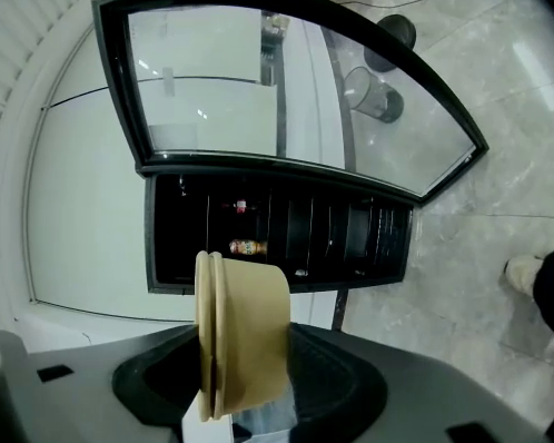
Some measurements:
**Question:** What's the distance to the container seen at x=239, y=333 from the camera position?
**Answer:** 7.4 centimetres.

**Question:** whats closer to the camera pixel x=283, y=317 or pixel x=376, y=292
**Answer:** Pixel x=283, y=317.

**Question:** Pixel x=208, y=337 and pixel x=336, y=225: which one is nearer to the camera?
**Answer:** Pixel x=208, y=337.

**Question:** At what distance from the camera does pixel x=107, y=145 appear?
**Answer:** 77.2 centimetres.

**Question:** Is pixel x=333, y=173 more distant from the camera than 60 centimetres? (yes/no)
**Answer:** No.

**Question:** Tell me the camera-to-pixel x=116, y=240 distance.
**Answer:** 78.1 centimetres.

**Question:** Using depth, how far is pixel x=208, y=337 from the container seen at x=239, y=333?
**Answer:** 1.6 centimetres.

